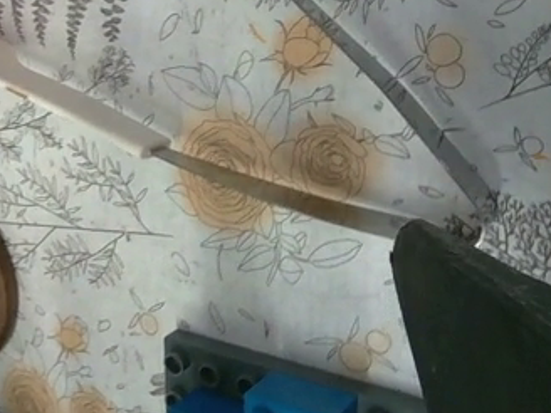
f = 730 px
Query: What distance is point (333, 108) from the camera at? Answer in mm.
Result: 238 millimeters
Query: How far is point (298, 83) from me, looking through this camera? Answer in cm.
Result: 24.2 centimeters
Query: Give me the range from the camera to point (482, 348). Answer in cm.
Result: 11.0 centimeters
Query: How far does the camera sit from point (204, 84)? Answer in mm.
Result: 259 millimeters
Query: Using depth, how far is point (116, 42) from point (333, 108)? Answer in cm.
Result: 9.3 centimeters
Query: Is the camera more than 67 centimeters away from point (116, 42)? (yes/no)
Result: no
